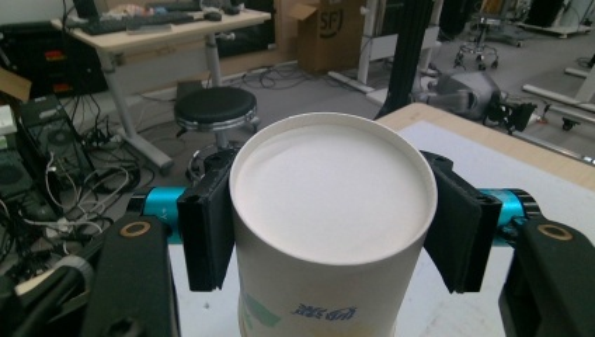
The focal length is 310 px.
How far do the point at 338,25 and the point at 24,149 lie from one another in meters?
2.147

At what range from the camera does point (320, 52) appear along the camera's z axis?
8.130 feet

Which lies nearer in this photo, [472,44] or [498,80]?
[498,80]

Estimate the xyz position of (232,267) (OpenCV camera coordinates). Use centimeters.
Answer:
(-7.3, 11.0, 33.8)

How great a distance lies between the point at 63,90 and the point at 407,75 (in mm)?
2329

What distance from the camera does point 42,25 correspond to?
196.3 centimetres

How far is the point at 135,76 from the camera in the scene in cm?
154.8

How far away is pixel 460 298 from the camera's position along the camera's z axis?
0.308 meters

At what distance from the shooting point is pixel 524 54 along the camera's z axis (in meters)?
3.130

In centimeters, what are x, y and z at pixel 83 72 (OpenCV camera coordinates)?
(-153.3, -68.7, 216.2)

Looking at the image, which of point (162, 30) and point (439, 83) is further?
point (439, 83)

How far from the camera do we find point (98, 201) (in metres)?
1.316

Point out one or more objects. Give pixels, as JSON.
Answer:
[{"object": "paper cup", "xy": [330, 225]}]

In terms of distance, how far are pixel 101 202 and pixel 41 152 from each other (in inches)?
12.49

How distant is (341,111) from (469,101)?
76.3 cm

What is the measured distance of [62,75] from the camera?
6.970ft

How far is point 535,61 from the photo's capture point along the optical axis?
9.713 feet

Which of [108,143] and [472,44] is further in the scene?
[472,44]
